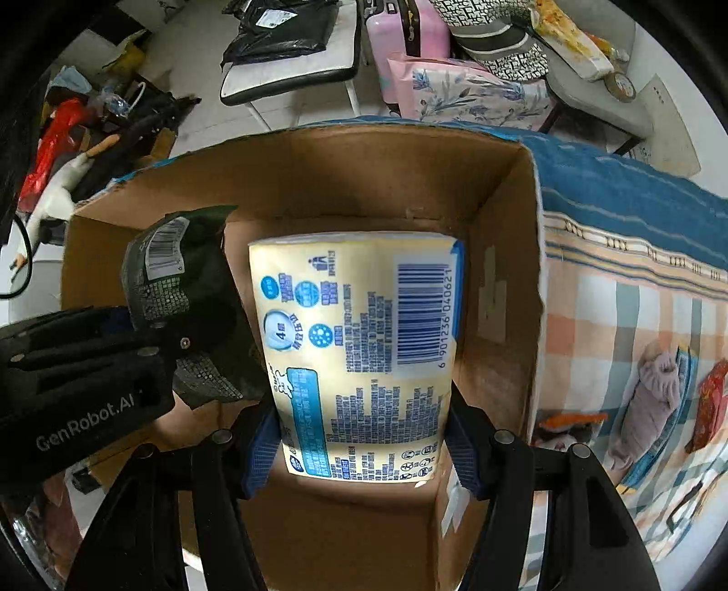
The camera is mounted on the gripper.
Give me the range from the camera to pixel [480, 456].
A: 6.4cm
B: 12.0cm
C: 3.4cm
A

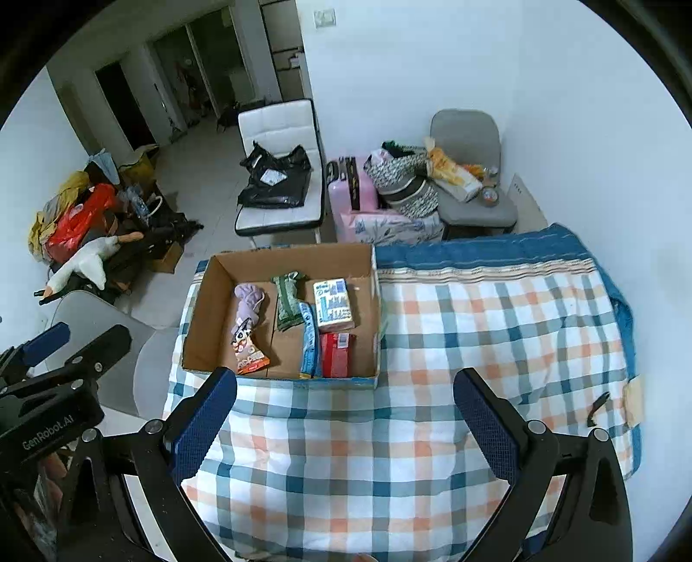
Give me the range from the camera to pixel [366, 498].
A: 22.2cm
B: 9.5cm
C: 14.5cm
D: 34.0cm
D

